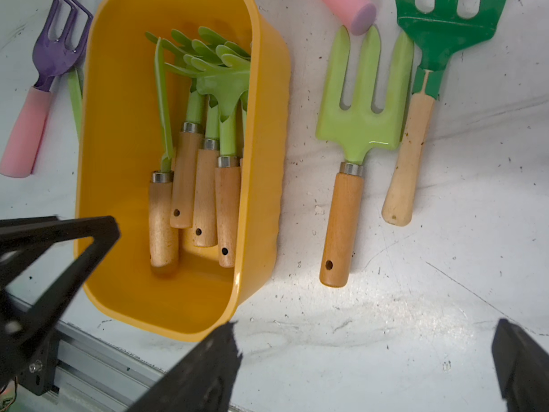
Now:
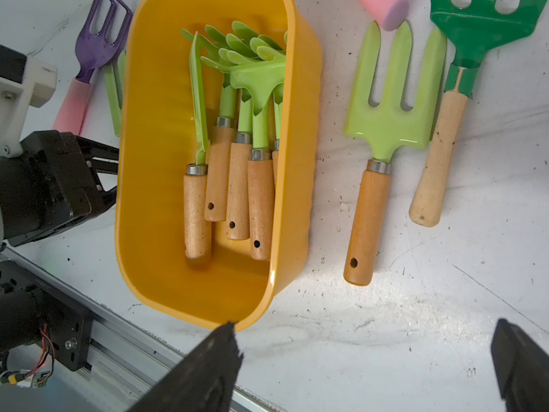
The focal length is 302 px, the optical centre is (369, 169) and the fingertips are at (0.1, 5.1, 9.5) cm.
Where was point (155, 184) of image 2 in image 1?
[117, 192]
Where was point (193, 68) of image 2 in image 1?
[157, 74]
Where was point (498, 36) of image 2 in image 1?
[462, 39]
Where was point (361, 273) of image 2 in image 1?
[337, 275]
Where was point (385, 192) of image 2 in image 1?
[359, 194]
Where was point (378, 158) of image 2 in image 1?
[350, 160]
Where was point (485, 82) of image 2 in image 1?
[450, 84]
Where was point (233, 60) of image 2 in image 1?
[198, 67]
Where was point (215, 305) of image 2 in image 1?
[182, 314]
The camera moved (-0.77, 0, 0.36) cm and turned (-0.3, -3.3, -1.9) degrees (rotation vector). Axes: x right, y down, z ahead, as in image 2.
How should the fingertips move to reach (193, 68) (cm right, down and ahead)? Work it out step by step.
In image 1: (157, 74)
Lens distortion: small
With the camera's turn undone = (157, 74) rotated by (0.3, 3.3, 1.9) degrees = (185, 69)
Shift in x = 185 − 193 = -8 px, too small to triangulate
Depth by eye ≈ 25.7 cm
Right of the camera ≈ -15.0 cm
Down from the camera ≈ -8.0 cm
From the fingertips = (right, down, depth) − fingertips = (-15.0, -8.0, 25.7) − (0.1, 5.1, 9.5) = (-15.1, -13.1, 16.2) cm
Between the fingers? no
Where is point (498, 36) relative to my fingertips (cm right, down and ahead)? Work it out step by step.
In image 1: (462, 39)
Lens distortion: small, but non-square pixels can throw off triangulation
Depth by eye ≈ 20.5 cm
Right of the camera ≈ 8.8 cm
Down from the camera ≈ -8.4 cm
From the fingertips = (right, down, depth) − fingertips = (8.8, -8.4, 20.5) − (0.1, 5.1, 9.5) = (8.7, -13.5, 11.0) cm
Between the fingers? no
